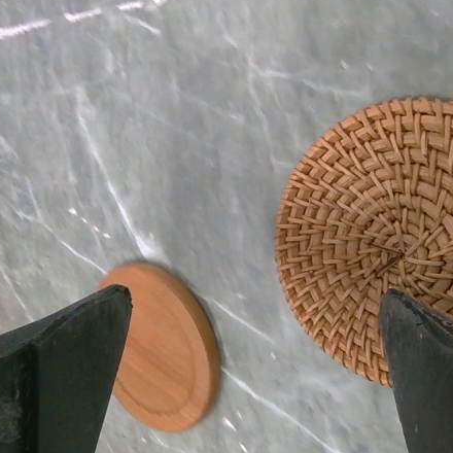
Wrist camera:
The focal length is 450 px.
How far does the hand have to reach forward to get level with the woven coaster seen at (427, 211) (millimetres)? 15
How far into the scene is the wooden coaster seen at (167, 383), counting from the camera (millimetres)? 224
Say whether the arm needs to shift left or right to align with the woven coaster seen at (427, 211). right
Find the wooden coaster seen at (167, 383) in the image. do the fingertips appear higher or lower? higher
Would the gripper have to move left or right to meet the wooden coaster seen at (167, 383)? left
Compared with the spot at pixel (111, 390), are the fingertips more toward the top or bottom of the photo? top
